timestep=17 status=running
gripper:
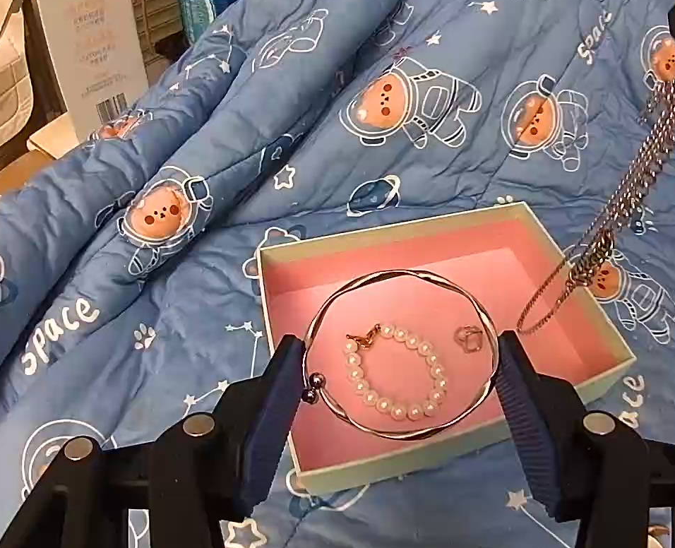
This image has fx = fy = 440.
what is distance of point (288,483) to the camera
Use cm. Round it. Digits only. 23
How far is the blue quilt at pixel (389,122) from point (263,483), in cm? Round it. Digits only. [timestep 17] 30
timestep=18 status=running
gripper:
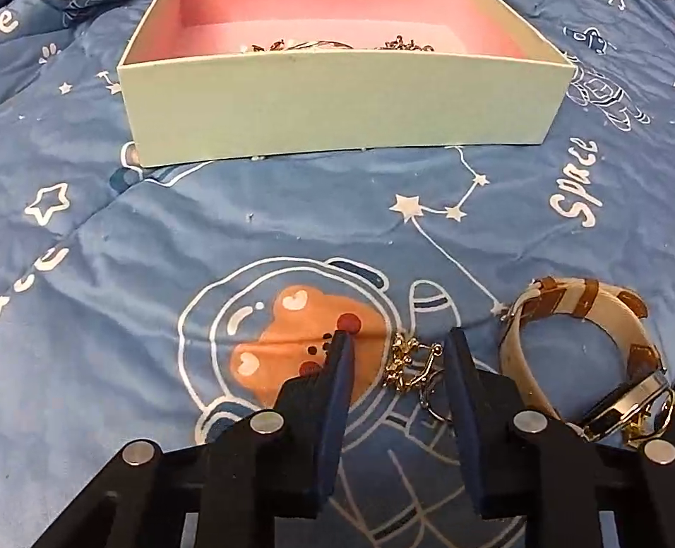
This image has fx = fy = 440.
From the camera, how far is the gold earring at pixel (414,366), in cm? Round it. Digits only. 13
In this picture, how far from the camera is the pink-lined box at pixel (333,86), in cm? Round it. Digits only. 16
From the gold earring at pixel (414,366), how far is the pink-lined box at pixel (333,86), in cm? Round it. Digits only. 11
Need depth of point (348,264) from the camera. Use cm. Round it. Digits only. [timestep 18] 15
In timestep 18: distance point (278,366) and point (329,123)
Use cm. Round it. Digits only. 10
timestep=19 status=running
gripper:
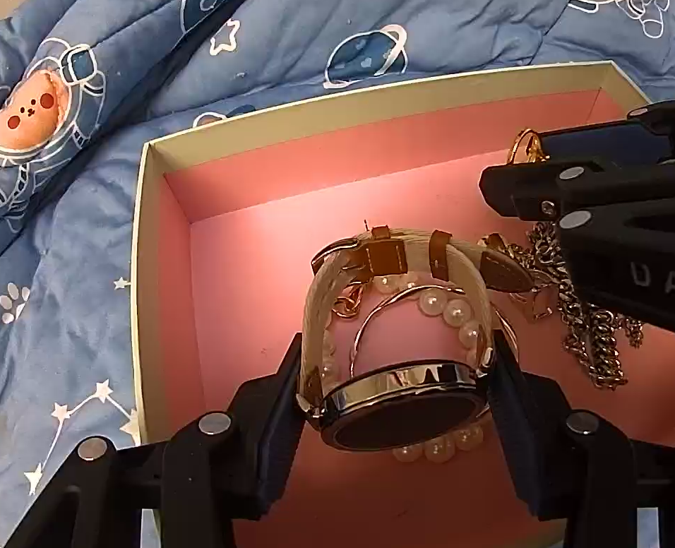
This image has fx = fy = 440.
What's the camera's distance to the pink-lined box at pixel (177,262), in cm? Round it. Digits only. 15
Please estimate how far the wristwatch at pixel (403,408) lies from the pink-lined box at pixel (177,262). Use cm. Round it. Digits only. 10
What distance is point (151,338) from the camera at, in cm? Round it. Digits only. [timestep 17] 28
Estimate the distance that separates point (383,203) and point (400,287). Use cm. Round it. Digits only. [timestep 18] 4
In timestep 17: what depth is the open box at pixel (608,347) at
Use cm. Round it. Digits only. 23
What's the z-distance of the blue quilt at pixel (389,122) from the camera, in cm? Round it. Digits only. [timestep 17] 33
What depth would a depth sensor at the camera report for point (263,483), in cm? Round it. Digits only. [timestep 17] 8
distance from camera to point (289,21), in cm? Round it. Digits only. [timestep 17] 37
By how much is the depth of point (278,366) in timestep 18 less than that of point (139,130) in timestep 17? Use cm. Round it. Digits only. 19
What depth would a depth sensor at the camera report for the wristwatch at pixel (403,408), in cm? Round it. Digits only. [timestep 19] 9
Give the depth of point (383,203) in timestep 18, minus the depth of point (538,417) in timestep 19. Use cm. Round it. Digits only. 9
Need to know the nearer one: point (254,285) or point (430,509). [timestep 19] point (430,509)
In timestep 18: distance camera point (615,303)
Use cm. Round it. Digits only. 13
